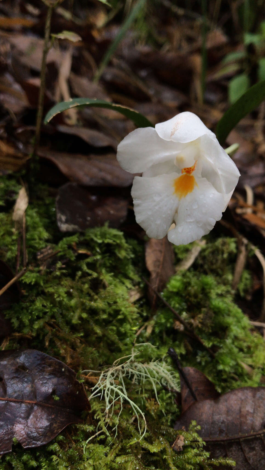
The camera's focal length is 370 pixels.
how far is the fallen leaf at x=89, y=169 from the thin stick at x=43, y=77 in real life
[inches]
2.0 inches
